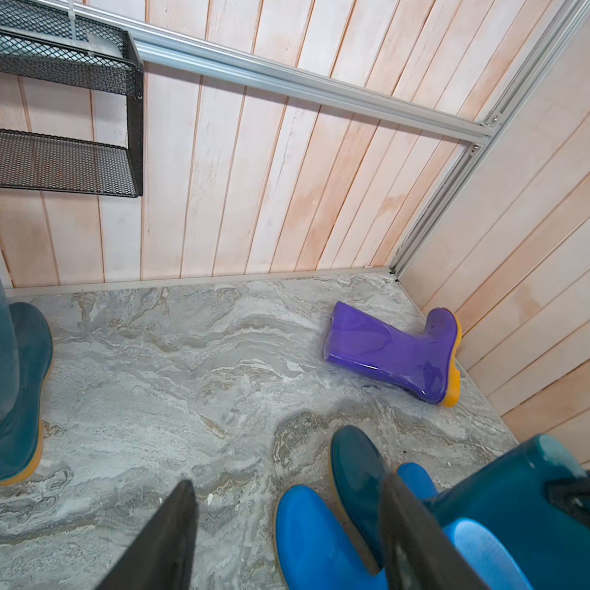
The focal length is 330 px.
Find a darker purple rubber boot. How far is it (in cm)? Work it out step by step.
Pixel: (410, 361)
Opposite edges: (329, 335), (453, 359)
Span in pixels = √((453 − 329)² + (359 − 335)²) = 126 px
Physical span ≈ 26.0 cm
Depth = focal length × physical span ÷ span in pixels = 330 × 26.0 ÷ 126 = 68.1 cm
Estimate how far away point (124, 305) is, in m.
0.578
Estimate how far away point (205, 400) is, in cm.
51.7
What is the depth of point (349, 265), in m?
0.898
